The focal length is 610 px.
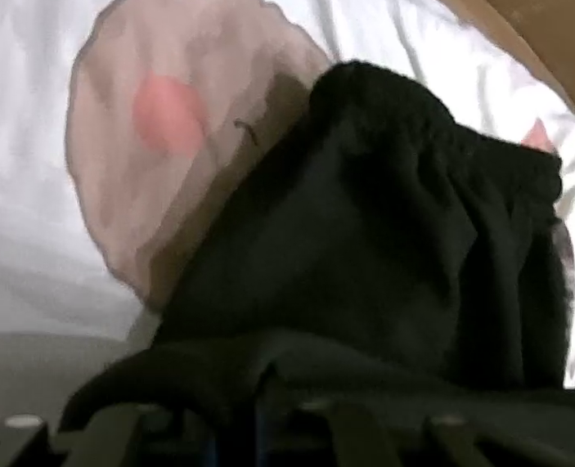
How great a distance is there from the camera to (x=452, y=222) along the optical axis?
26.7 centimetres

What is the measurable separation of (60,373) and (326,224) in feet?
0.41

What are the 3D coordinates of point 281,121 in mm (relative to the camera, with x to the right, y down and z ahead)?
(-2, -54, 292)

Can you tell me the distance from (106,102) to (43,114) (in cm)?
2.8

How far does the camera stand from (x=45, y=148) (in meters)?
0.22

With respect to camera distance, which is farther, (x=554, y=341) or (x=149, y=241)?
(x=554, y=341)

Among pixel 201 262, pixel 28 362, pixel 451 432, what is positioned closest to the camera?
pixel 451 432

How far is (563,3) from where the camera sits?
454 millimetres

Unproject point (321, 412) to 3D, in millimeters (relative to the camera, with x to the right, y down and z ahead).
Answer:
(6, 30, 98)

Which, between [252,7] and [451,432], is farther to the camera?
[252,7]

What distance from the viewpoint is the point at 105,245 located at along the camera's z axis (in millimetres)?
230

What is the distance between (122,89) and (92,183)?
1.72 inches

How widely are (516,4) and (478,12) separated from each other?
0.130 feet

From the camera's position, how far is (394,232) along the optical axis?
267 mm

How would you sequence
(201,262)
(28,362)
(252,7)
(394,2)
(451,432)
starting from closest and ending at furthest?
(451,432)
(28,362)
(201,262)
(252,7)
(394,2)

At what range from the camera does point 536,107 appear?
0.45 meters

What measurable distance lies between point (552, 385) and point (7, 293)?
0.929ft

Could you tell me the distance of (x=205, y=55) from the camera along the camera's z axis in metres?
0.27

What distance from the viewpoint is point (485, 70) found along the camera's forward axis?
0.42 meters

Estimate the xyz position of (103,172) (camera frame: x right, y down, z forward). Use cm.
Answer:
(-7.3, -2.4, 23.4)

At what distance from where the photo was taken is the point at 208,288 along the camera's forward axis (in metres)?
0.24

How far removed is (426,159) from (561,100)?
332 millimetres

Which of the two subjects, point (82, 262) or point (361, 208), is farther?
point (361, 208)
